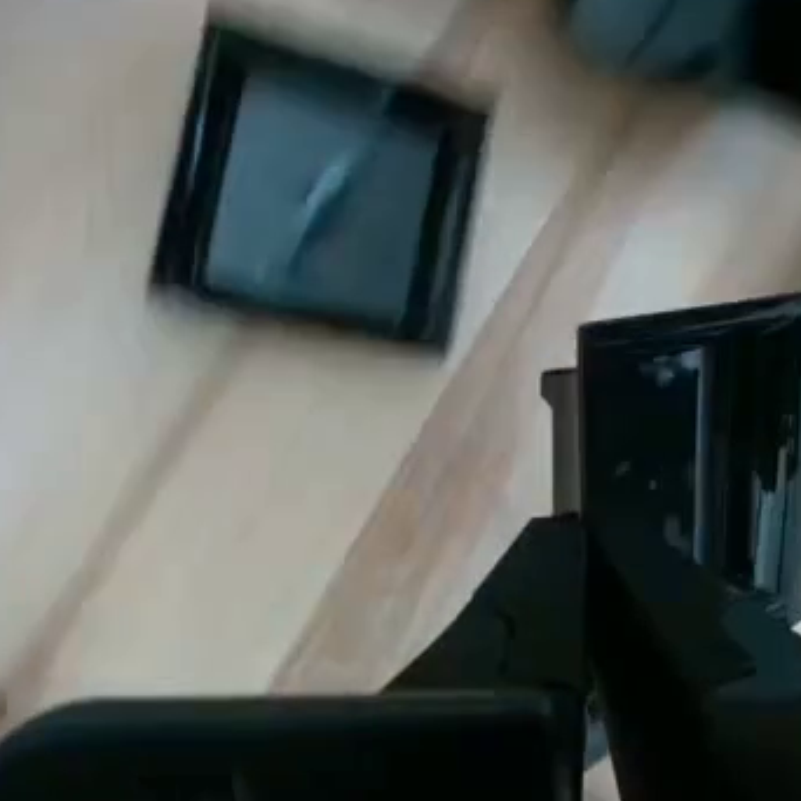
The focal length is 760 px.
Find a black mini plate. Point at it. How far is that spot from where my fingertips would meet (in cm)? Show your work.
Where the fingertips would meet: pixel (570, 525), depth ≈ 11.0 cm
Black mini plate: pixel (319, 207), depth ≈ 16.8 cm
Ahead = object depth − fingertip depth = 16.8 − 11.0 = 5.8 cm
Right of the fingertips ≈ -5.0 cm
Down from the fingertips ≈ -6.0 cm
Total distance = √(ahead² + right² + down²) = √(5.8² + (-5.0)² + (-6.0)²) = 9.7 cm
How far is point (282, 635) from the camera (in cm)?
16.8
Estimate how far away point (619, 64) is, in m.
0.192
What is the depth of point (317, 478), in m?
0.172
